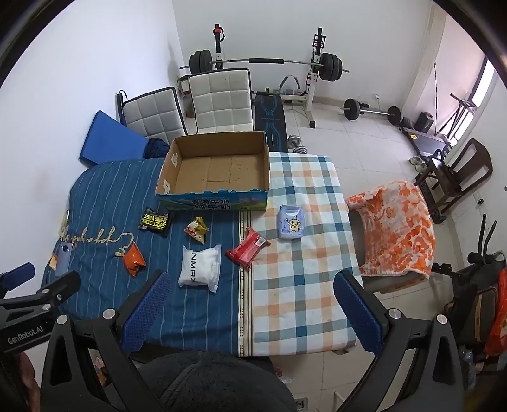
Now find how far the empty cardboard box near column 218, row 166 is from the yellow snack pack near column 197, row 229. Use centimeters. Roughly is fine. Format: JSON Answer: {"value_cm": 27}
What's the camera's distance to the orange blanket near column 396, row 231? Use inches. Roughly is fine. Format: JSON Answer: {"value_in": 22}
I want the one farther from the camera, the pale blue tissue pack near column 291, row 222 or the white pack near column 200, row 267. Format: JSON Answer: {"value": "pale blue tissue pack"}
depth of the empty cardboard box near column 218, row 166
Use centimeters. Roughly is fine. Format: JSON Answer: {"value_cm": 69}
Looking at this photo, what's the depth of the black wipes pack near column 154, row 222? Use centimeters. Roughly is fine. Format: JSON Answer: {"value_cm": 57}
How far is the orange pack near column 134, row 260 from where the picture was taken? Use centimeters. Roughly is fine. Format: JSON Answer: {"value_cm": 49}
